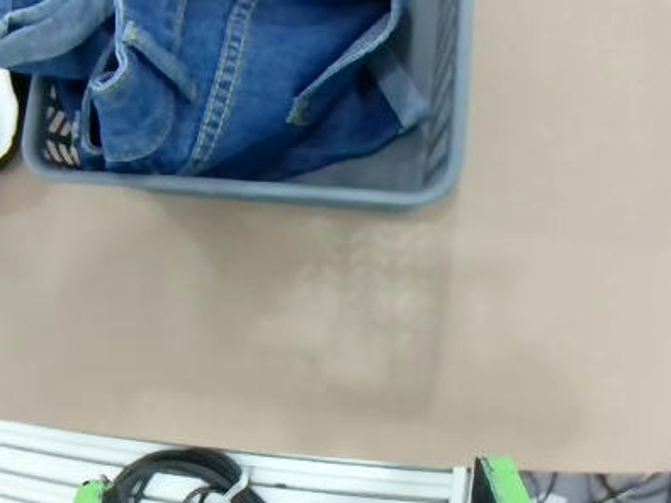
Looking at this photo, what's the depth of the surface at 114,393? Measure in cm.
41.6 centimetres
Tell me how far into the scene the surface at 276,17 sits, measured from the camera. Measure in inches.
13.0 inches
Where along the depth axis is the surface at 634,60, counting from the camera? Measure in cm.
39.2 centimetres
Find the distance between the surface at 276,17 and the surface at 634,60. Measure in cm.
25.1 centimetres
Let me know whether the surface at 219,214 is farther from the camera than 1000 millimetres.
no
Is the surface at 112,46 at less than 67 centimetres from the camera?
yes
